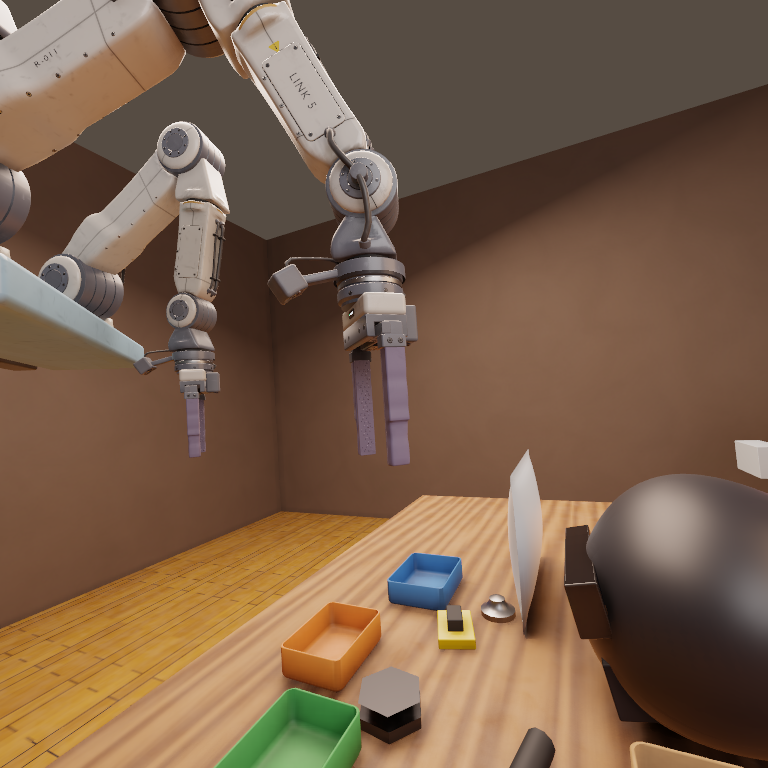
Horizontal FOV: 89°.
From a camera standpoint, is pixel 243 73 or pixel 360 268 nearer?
pixel 360 268

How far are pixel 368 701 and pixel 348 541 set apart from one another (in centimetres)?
242.1

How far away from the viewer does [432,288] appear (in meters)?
3.044

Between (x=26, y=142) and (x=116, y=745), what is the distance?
0.642 metres

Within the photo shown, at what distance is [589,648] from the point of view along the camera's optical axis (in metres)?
0.503

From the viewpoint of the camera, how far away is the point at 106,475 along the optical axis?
2301 mm

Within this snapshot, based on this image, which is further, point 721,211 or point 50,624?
point 721,211

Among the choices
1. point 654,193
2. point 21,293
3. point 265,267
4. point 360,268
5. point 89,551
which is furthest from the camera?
point 265,267

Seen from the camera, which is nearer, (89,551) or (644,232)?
(89,551)

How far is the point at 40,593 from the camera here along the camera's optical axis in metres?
1.975

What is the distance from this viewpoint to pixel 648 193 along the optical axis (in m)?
2.449

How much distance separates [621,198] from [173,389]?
3276 millimetres

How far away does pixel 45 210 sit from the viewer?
7.009ft

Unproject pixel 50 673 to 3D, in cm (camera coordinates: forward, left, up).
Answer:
(147.2, 126.5, -109.8)

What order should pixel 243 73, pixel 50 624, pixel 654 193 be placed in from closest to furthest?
pixel 243 73, pixel 50 624, pixel 654 193

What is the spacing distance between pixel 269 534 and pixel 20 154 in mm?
2944

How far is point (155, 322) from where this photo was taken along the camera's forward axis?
2.662 meters

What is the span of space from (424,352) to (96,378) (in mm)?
2172

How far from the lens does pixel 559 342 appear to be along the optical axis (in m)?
2.651

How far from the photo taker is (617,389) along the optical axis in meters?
2.501

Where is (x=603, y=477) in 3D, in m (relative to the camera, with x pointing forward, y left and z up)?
(2.525, -1.428, -0.608)

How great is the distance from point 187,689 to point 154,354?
2592 mm

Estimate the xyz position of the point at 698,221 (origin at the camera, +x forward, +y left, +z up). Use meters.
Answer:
(2.339, -1.895, 0.979)
